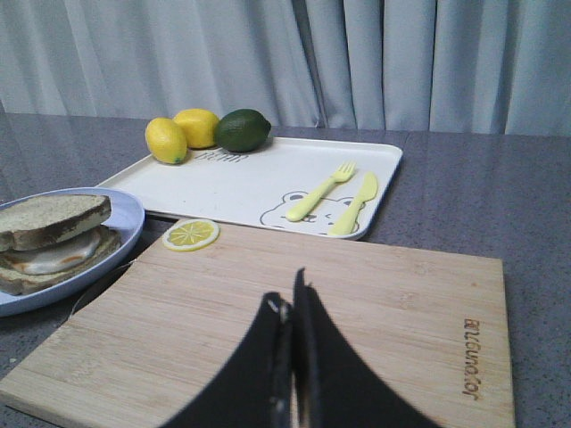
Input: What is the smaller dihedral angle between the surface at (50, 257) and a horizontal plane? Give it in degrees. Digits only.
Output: 45
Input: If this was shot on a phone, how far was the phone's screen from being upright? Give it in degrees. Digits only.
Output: 30
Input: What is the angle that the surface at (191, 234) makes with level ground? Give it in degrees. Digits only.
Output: 1
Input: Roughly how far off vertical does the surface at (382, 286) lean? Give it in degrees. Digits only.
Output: 89
